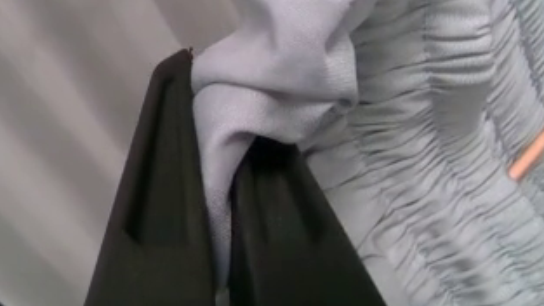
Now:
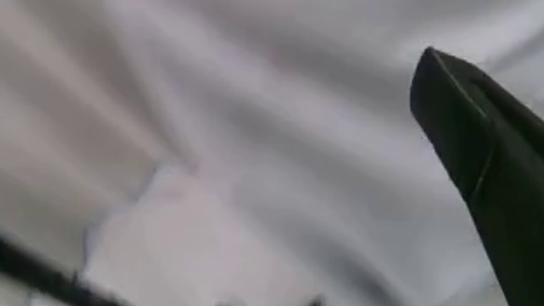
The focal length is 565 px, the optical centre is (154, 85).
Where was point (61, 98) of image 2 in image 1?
[105, 189]
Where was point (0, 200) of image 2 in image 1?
[29, 277]
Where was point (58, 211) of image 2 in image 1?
[80, 295]
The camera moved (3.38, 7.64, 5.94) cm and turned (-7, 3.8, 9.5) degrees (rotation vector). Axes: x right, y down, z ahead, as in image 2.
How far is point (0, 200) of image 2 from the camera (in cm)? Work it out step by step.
In image 1: (29, 277)
Lens distortion: small
With the camera's turn undone = (29, 277) rotated by (7, -3.8, -9.5) degrees = (22, 226)
Shift in y = 226 - 200 = 26 px
Pixels from centre = 226 - 85 = 141 px
Depth = (focal length · move down - pixels from centre · move ahead) / shift = (565 · 7.64 - 141 · 5.94) / 26 = (4316.6 - 837.54) / 26 = 3479.06 / 26 = 133.8 cm
